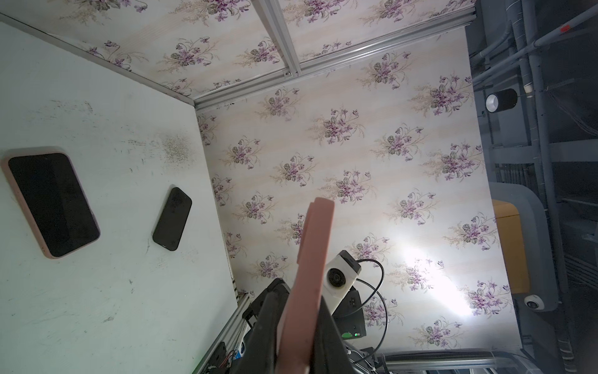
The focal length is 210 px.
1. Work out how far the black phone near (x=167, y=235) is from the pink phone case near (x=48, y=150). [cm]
About 26.5cm
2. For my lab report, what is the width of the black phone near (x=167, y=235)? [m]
About 0.069m
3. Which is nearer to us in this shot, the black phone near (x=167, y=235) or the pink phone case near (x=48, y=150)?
The pink phone case
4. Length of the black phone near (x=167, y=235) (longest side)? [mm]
About 148mm
